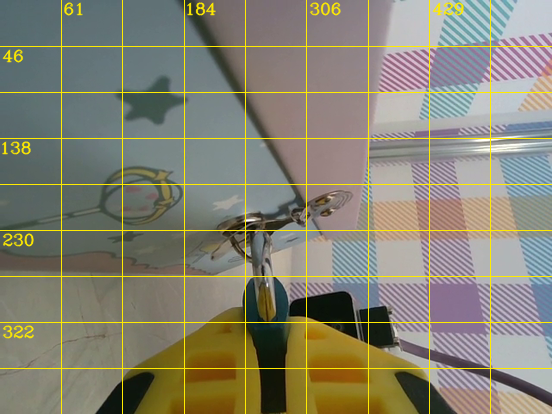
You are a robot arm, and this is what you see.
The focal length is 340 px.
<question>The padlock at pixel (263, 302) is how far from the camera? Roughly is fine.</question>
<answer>77 mm</answer>
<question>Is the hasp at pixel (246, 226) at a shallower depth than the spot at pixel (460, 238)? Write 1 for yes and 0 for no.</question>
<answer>1</answer>
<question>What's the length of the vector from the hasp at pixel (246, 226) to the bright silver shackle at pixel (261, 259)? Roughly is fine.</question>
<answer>20 mm</answer>
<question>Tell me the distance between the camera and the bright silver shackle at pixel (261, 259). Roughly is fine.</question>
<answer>81 mm</answer>
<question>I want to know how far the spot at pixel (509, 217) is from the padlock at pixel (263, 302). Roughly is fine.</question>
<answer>744 mm</answer>
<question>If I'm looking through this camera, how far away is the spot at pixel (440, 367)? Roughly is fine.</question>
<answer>580 mm</answer>
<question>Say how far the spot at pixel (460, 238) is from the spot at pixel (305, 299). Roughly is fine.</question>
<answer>563 mm</answer>
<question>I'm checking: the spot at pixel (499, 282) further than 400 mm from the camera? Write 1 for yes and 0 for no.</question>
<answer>1</answer>
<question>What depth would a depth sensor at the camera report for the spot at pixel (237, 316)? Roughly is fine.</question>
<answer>88 mm</answer>
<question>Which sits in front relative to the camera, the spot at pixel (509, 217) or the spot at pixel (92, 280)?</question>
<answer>The spot at pixel (92, 280)</answer>
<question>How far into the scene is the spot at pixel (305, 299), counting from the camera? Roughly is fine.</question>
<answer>218 mm</answer>
